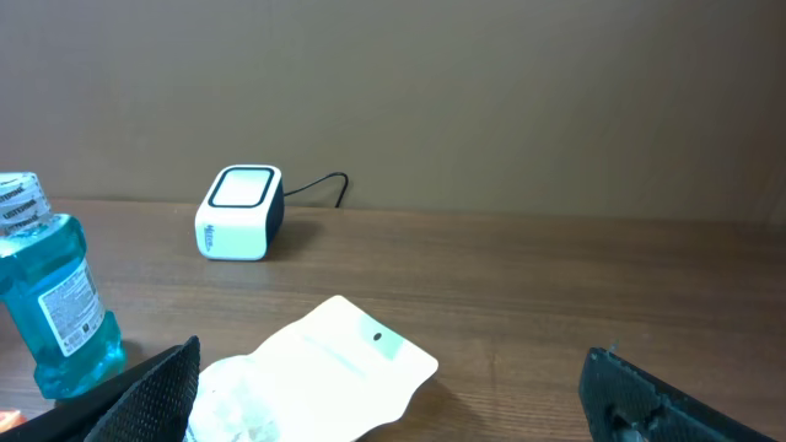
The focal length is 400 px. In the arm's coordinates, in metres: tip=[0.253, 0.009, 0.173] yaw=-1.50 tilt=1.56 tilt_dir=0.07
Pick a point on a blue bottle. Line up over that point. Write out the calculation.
Blue bottle: at (69, 330)
Spot straight below the gripper: below the image
Gap right in the image ≈ -0.239 m
Gap up in the image ≈ 0.158 m
Image right, in the arm's axes = (cos(yaw), sin(yaw)) = (cos(-1.50), sin(-1.50)) = (0.071, -0.997)
Image up, in the arm's axes = (-sin(yaw), cos(yaw)) = (0.997, 0.071)
Move = gap right × image right + gap up × image up = -0.239 × (0.071, -0.997) + 0.158 × (0.997, 0.071) = (0.141, 0.250) m
New position = tip + move = (0.253, 0.009) + (0.141, 0.250) = (0.394, 0.259) m
Length of the move = √(0.141² + 0.250²) = 0.287 m
Lined up to begin with (within 0.02 m)? 0.287 ≥ 0.02, so no
